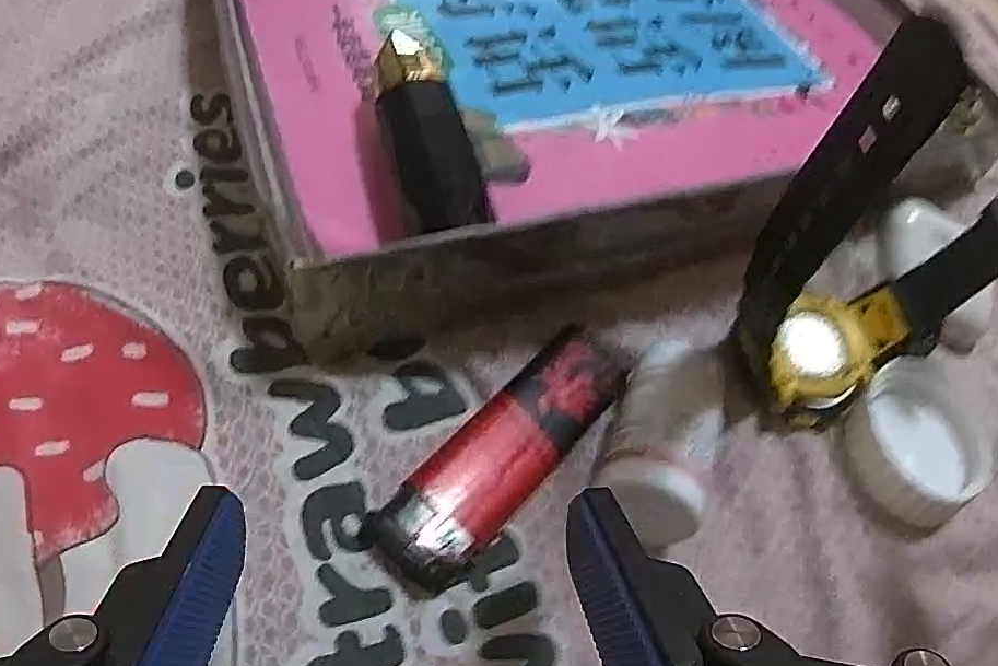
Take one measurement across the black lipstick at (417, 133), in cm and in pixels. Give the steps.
Physical span: about 2.2 cm
Edges: (387, 144), (464, 118)
Apparent span = sqrt((464 - 387)^2 + (144 - 118)^2) = 81 px
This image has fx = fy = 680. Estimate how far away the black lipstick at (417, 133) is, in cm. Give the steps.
Depth = focal length * physical span / apparent span = 680 * 2.2 / 81 = 18.5 cm
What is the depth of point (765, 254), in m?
0.128
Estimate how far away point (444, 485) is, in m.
0.145
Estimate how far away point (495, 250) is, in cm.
15.0
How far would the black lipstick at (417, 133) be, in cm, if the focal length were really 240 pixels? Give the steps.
Depth = focal length * physical span / apparent span = 240 * 2.2 / 81 = 6.5 cm
